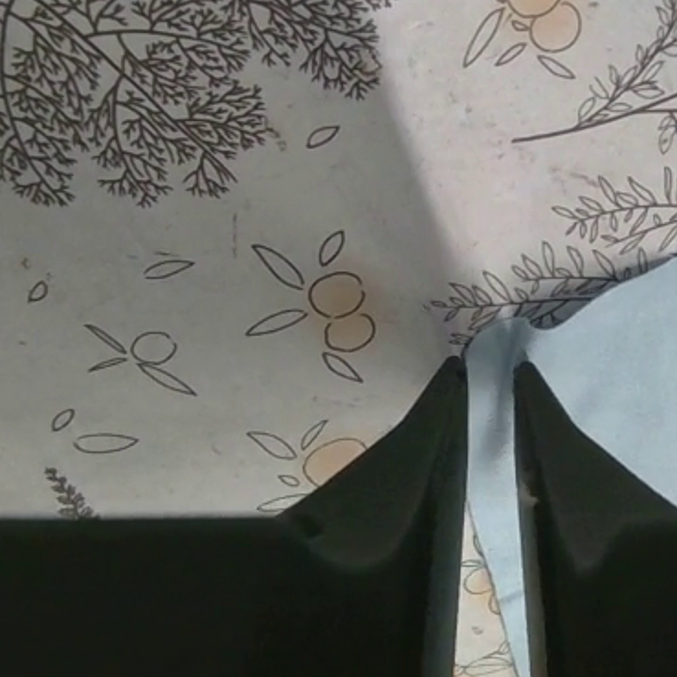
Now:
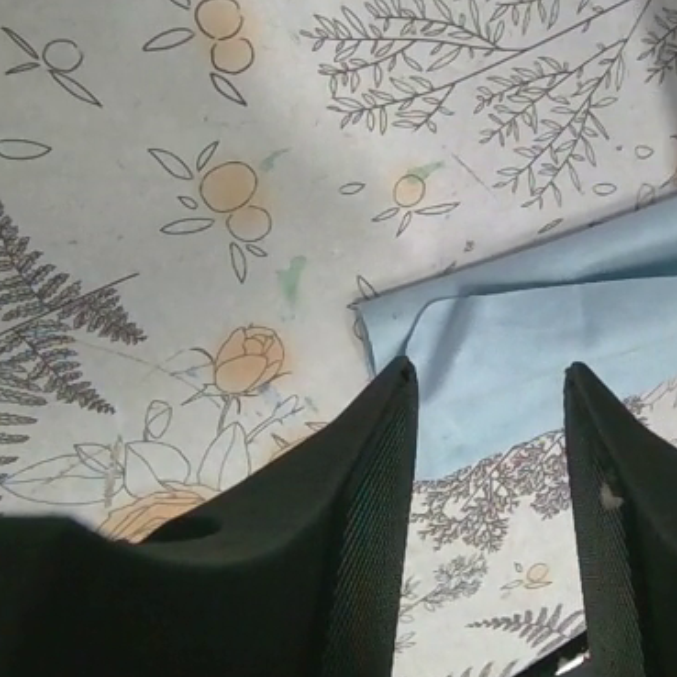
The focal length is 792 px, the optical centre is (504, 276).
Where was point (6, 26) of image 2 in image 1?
[90, 323]
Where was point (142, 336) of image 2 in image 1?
hidden
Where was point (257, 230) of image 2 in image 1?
hidden
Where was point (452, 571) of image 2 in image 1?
out of view
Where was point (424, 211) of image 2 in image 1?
hidden
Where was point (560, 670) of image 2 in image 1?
out of view
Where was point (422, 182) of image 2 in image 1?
hidden
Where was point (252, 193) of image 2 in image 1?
hidden
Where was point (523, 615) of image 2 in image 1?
out of view
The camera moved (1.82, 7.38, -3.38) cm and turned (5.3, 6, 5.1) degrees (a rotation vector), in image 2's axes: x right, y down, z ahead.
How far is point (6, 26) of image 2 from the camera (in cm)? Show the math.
Same point in image 1: (90, 323)
Lens distortion: too large to triangulate
Estimated depth ≈ 15.2 cm
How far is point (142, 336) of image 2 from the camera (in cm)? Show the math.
Same point in image 1: hidden, so can't triangulate
Estimated depth ≈ 18.2 cm
